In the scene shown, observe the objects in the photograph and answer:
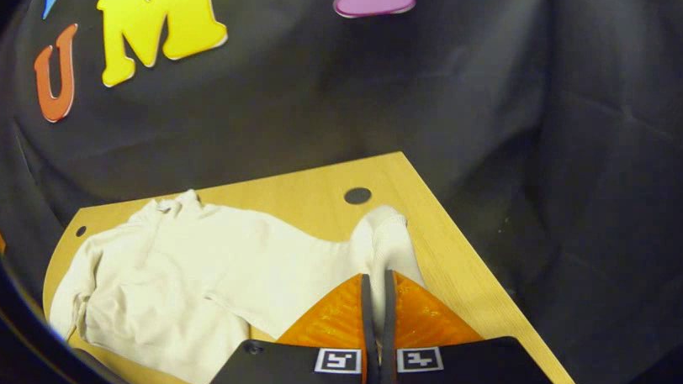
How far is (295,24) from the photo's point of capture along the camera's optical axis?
41.5 cm

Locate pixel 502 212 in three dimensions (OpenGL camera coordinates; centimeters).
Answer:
(48.1, -8.4, -71.2)

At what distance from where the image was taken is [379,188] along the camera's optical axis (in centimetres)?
53.9

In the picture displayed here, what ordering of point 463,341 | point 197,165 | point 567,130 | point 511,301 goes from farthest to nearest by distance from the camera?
1. point 197,165
2. point 567,130
3. point 511,301
4. point 463,341

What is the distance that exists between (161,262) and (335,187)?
1.327 feet

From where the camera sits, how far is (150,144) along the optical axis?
53.9 centimetres

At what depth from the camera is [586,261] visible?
418mm

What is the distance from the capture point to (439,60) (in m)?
0.481

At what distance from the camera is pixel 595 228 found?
15.32 inches

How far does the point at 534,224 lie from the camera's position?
1.953 feet

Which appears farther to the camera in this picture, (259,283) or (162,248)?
(162,248)

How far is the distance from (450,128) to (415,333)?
1.912 ft

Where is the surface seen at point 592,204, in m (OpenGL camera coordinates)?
(0.528, -0.056, -0.391)

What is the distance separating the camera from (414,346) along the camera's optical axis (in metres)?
0.078

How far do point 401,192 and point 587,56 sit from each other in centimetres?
51.2

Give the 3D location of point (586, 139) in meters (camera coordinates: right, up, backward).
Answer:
(0.501, 0.106, -0.375)

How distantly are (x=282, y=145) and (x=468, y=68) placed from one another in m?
0.462

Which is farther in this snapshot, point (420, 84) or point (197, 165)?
point (197, 165)

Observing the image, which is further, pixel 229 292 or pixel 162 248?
pixel 162 248

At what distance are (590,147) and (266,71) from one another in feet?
2.280

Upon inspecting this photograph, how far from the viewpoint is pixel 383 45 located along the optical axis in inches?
18.07

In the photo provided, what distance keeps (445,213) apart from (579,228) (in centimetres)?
36.6

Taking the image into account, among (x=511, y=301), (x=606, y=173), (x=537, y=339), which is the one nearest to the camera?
(x=537, y=339)
